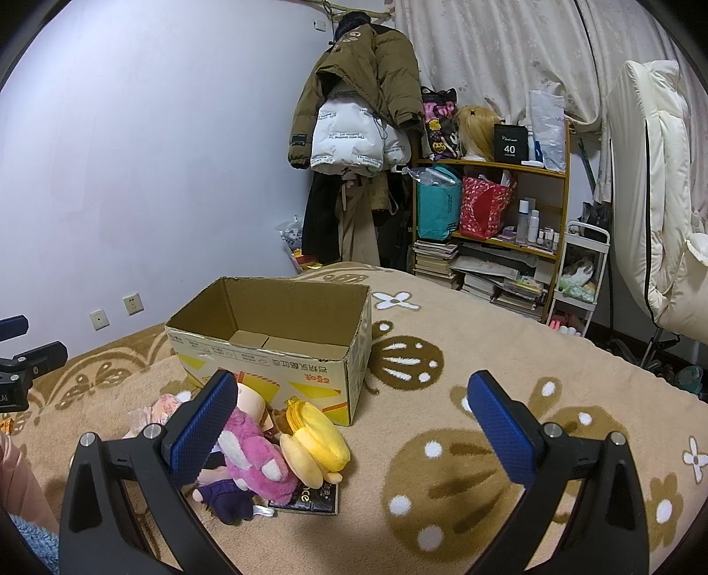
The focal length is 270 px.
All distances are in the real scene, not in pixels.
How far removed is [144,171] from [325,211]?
889 mm

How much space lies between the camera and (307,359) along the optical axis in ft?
0.795

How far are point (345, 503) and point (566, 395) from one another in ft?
1.058

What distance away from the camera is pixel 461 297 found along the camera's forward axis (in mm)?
565

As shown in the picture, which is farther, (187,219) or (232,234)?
(232,234)

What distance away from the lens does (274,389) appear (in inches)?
11.16

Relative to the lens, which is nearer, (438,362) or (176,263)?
(438,362)

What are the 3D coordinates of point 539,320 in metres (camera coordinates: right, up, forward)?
(0.816, -0.121, 0.994)

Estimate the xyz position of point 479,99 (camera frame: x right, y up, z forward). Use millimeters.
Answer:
(596, 917, 950)

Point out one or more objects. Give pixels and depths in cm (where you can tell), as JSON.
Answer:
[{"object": "white trolley", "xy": [580, 274], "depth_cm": 79.6}, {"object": "black booklet", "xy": [310, 498], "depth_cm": 19.7}, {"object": "wooden shelf", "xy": [509, 245], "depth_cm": 96.8}, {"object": "bear", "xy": [252, 456], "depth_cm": 18.2}, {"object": "coat rack", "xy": [377, 14]}]

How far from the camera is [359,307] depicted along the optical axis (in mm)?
371

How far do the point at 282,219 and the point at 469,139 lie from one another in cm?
102.1

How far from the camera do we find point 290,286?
15.08 inches

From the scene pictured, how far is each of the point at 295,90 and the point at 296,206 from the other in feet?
2.265

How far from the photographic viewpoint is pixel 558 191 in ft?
2.972

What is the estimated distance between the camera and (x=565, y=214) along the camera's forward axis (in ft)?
2.487

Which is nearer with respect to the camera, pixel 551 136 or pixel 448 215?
pixel 551 136

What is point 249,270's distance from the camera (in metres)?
1.373
